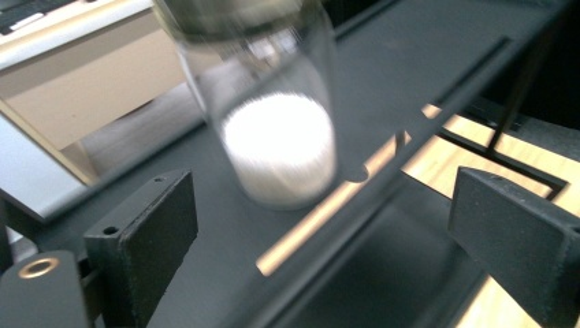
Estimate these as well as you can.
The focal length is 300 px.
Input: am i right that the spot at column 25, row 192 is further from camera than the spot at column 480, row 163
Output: yes
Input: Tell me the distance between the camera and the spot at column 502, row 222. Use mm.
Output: 77 mm
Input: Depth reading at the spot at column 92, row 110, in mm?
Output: 1288 mm
